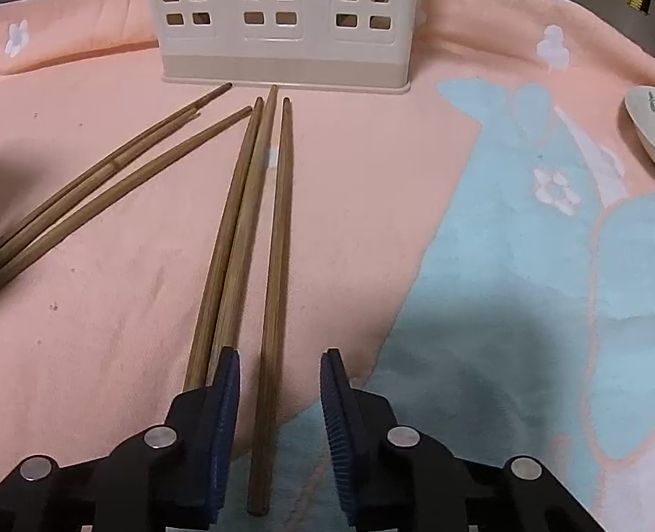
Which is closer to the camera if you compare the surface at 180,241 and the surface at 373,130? The surface at 180,241 is in front.
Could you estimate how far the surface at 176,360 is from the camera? Close to 14.2 cm.
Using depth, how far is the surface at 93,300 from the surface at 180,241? 4.8 cm
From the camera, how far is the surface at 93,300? Maybe 15.6 cm.
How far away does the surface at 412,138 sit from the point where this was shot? 23.9 cm from the camera.
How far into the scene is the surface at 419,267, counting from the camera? Roughly 17.6 cm from the viewpoint.
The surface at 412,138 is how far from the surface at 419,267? About 10.0 cm.
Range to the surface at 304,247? The camera is 18.0 cm from the surface at 304,247.
